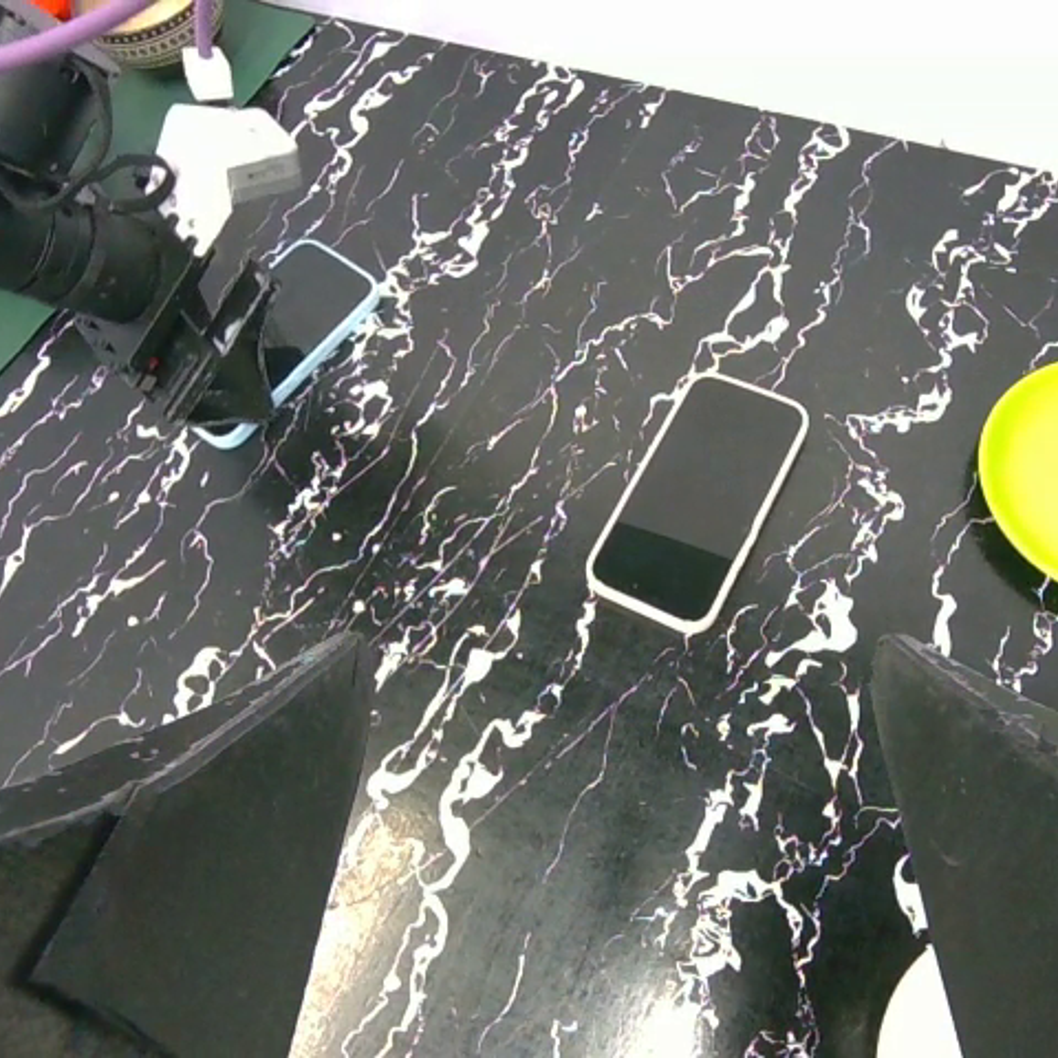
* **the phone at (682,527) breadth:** 7 centimetres
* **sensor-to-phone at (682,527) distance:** 47 centimetres
